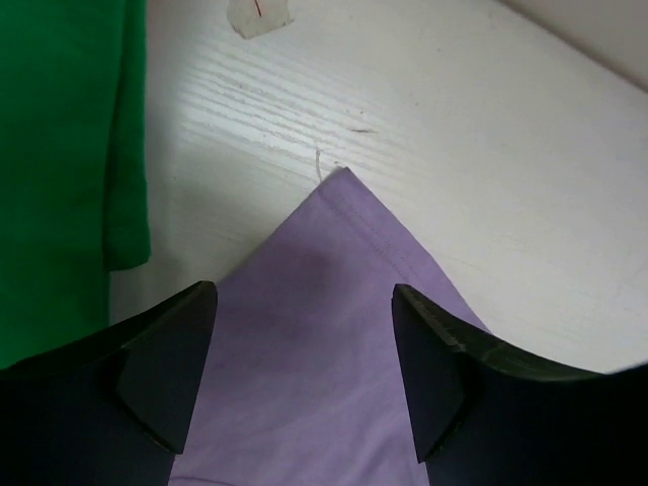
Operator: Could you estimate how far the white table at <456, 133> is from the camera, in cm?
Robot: Roughly 20.3 cm.
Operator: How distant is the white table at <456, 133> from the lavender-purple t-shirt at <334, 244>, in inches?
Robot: It comes to 3.3 in.
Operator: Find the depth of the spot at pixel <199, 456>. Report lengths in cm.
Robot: The spot at pixel <199, 456> sits about 21.3 cm away.
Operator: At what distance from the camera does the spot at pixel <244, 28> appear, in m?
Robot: Estimated at 0.171 m.
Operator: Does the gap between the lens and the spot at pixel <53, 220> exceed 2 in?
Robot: Yes.
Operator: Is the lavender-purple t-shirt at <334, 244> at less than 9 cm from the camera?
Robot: No.
